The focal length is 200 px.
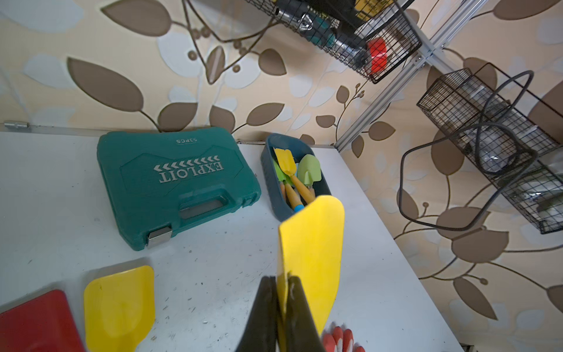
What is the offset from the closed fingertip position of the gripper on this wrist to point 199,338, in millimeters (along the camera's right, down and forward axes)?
(-118, 171, 190)

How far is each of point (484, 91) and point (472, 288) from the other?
1.687 feet

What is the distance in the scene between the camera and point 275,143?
1.887 ft

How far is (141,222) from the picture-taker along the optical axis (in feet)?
0.93

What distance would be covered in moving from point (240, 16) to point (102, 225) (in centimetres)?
40.7

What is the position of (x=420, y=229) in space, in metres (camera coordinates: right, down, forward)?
(0.473, 0.172, 0.665)

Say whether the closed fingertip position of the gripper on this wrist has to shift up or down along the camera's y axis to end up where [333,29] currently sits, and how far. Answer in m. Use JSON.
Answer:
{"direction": "up", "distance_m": 0.245}

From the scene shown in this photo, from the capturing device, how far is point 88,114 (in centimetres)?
38.0

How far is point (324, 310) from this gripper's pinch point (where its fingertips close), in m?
0.05

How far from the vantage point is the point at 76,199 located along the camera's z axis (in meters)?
0.30

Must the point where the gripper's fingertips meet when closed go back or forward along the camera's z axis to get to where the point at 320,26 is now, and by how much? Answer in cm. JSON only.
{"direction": "forward", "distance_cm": 15.0}

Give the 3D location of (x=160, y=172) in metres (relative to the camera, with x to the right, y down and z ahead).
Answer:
(-0.206, -0.004, 0.337)

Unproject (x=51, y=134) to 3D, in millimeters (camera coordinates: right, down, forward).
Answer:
(-395, -66, 338)

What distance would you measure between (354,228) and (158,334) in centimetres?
51.3

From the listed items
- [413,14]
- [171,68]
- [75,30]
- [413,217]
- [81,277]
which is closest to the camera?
[81,277]

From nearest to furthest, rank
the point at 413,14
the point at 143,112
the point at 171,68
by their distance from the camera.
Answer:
the point at 171,68, the point at 143,112, the point at 413,14

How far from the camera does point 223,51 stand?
39.6 centimetres

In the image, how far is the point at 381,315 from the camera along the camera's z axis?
467mm

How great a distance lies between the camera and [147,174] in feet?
1.07

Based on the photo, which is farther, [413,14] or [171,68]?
[413,14]

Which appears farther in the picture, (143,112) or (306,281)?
(143,112)

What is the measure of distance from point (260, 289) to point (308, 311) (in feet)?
0.07

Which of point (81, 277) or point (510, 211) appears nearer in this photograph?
point (81, 277)

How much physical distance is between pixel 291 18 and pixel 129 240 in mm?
343

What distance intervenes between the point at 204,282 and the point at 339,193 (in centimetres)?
48.1

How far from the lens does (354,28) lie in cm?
29.5

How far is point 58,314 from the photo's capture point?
22.8 centimetres
